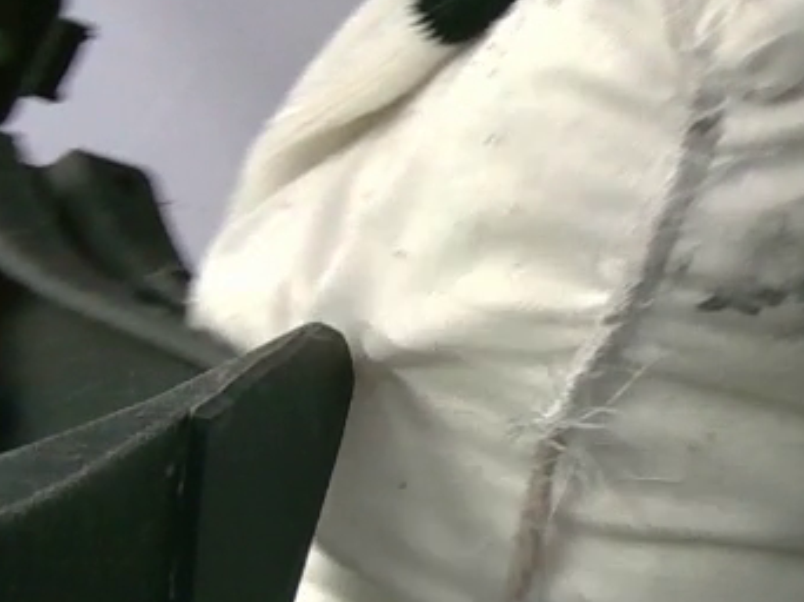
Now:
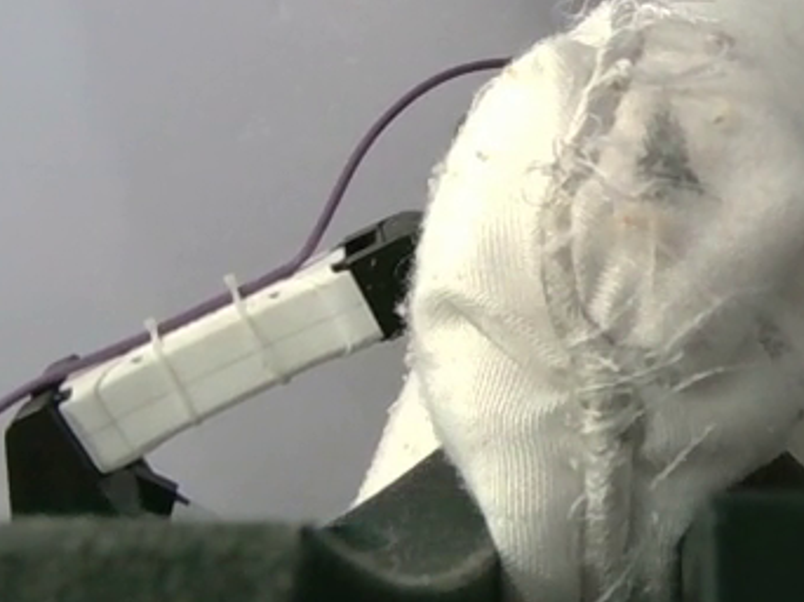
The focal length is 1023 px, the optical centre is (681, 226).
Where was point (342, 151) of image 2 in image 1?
hidden
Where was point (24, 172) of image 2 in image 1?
out of view
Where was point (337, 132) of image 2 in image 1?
out of view
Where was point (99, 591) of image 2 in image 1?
on the gripper
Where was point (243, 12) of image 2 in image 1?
out of view
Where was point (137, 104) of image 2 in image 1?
out of view
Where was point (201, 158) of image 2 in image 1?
out of view
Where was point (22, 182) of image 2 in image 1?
out of view
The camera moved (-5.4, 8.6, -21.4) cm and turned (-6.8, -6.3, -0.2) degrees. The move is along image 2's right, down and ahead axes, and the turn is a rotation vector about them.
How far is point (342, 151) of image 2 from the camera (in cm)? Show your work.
Match in image 1: hidden, so can't triangulate
Estimated depth ≈ 90.2 cm
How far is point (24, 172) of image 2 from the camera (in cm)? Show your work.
Match in image 1: out of view, so can't triangulate
Estimated depth ≈ 82.7 cm
